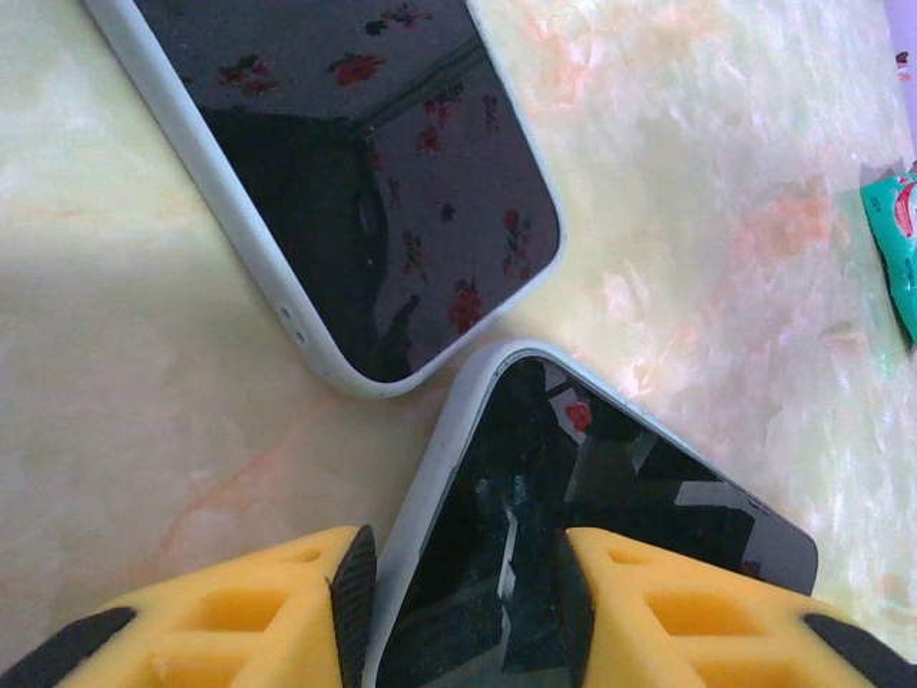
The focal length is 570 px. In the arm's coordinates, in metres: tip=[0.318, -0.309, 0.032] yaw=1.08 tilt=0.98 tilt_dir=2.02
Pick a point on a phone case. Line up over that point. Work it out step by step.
Phone case: at (433, 489)
Where the gripper would land: (447, 518)
Error right in the picture ~ -0.004 m
Error up in the picture ~ 0.005 m
Picture right, in the arm's axes = (cos(yaw), sin(yaw)) = (cos(1.08), sin(1.08)) = (0.471, 0.882)
Picture up, in the arm's axes = (-sin(yaw), cos(yaw)) = (-0.882, 0.471)
Move = error right * picture right + error up * picture up = -0.004 * (0.471, 0.882) + 0.005 * (-0.882, 0.471) = (-0.006, -0.001) m
Target = tip + move = (0.318, -0.309) + (-0.006, -0.001) = (0.312, -0.310) m
Length of the move = sqrt((-0.006)**2 + (-0.001)**2) = 0.006 m
Lined up before moving (within 0.02 m)? 0.006 < 0.02, so yes
